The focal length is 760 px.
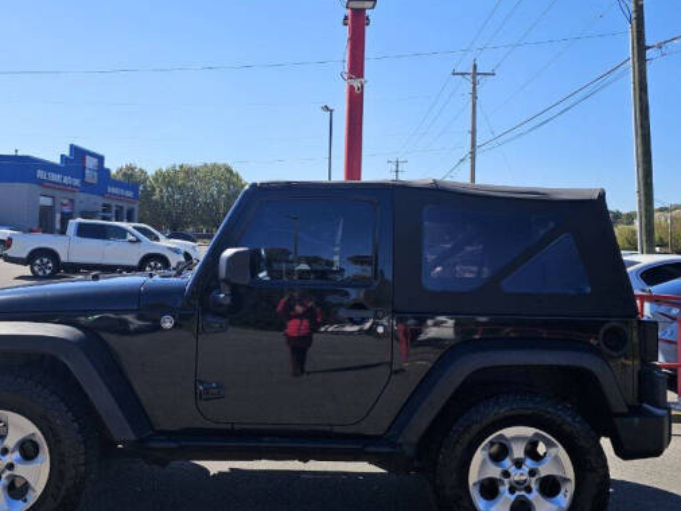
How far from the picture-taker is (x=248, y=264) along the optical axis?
3.64 meters

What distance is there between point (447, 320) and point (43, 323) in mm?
2067

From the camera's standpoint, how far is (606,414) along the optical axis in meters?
4.08

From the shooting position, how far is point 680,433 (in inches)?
266

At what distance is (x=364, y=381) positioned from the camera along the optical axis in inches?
152

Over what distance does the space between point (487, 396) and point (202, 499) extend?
185 centimetres

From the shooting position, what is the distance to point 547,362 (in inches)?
152

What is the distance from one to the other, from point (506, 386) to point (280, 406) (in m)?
1.19

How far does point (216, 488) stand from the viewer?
15.8ft

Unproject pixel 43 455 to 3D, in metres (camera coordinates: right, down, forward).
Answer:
(-1.46, 0.98, 3.71)

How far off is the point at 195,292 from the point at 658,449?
2.49m

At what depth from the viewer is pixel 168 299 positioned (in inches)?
153

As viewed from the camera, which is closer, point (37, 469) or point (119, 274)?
point (37, 469)

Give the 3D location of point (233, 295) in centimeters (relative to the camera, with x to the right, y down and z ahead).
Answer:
(-55, 20, 384)

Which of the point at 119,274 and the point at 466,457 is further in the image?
the point at 119,274

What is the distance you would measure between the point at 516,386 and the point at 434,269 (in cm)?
75

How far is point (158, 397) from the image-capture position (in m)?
3.86

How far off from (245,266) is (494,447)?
1539mm

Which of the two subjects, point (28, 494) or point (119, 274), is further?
point (119, 274)

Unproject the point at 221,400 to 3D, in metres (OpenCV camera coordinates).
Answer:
(-0.61, 0.73, 3.86)

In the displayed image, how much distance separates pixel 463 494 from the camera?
3.81m
